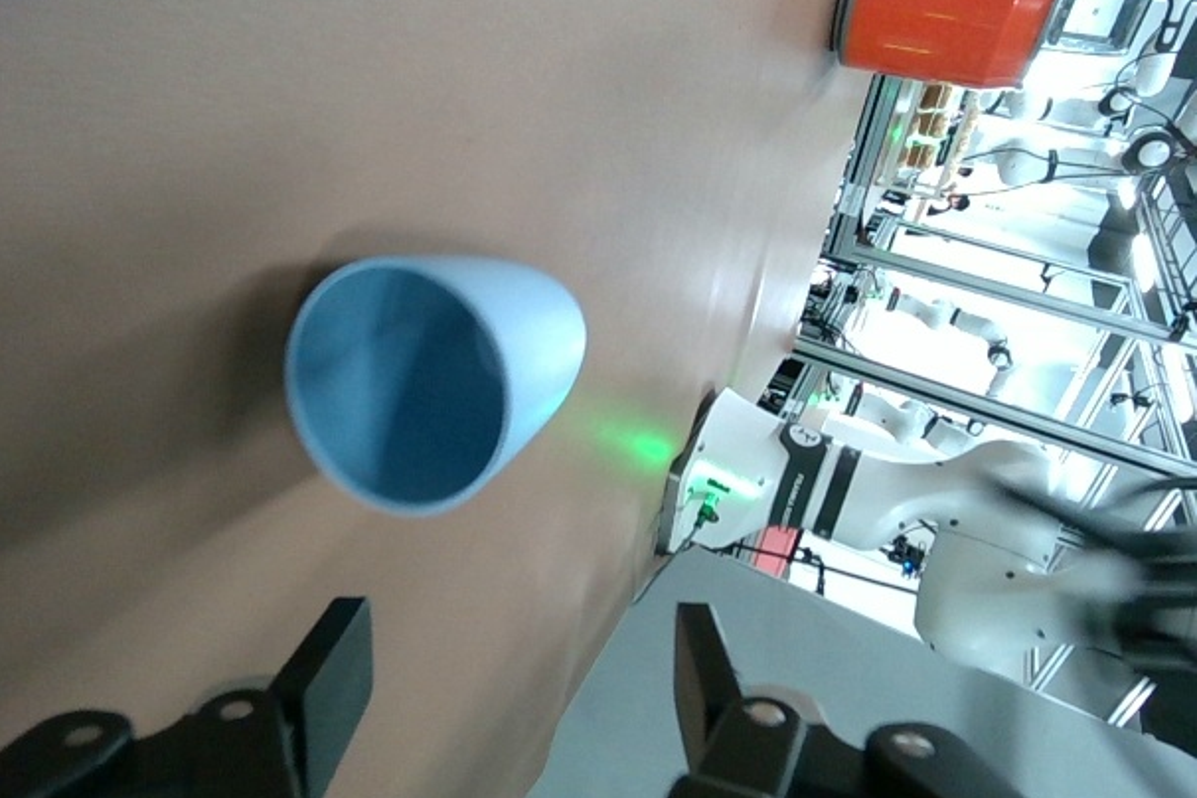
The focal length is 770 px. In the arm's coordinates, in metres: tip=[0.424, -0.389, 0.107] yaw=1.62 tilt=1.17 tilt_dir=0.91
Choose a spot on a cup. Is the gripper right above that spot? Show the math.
Cup: pixel (427, 364)
Going straight down, the gripper lands at: (169, 477)
Error right in the picture ≈ 0.082 m
Error up in the picture ≈ -0.015 m (measured in the arm's xy plane; from this camera angle, the point appears above the landing spot)
Picture right, in the arm's axes = (cos(yaw), sin(yaw)) = (cos(1.62), sin(1.62)) = (-0.049, 0.999)
Picture up, in the arm's axes = (-sin(yaw), cos(yaw)) = (-0.999, -0.049)
Move = error right · picture right + error up · picture up = 0.082 · (-0.049, 0.999) + (-0.015) · (-0.999, -0.049) = (0.011, 0.083) m
Goal = tip + move = (0.424, -0.389) + (0.011, 0.083) = (0.435, -0.306) m
Length of the move = √(0.011² + 0.083²) = 0.084 m
Lined up (within 0.02 m)? 0.084 ≥ 0.02, so no
